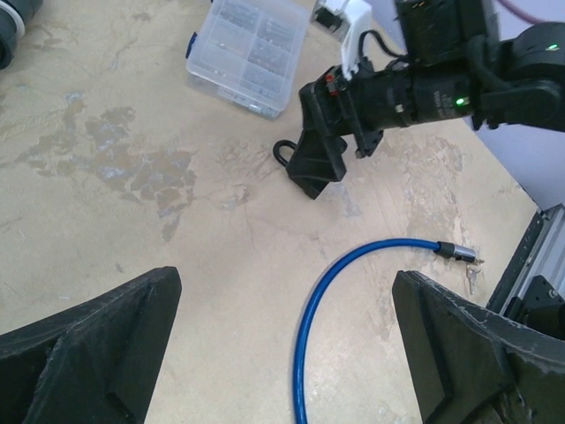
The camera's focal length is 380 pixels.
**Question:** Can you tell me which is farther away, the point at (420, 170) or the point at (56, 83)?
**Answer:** The point at (420, 170).

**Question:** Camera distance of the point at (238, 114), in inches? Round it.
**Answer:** 21 inches.

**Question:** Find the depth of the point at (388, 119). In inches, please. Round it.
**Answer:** 14 inches.

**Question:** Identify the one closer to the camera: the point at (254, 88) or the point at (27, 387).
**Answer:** The point at (27, 387).

